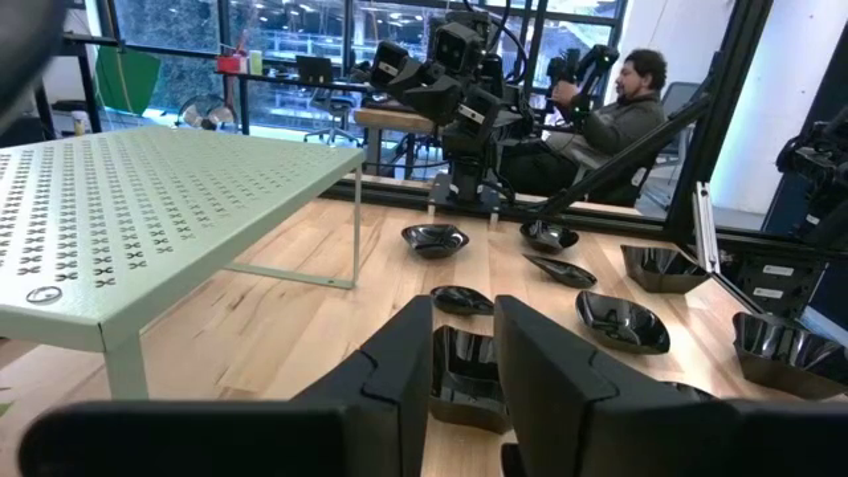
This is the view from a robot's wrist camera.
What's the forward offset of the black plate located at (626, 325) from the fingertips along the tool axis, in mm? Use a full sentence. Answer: The along-axis distance from the fingertips to the black plate located at (626, 325) works out to 266 millimetres.
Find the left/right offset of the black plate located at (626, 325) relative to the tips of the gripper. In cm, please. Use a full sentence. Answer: The TCP must translate sideways to align with the black plate located at (626, 325), by 18.2 centimetres right.
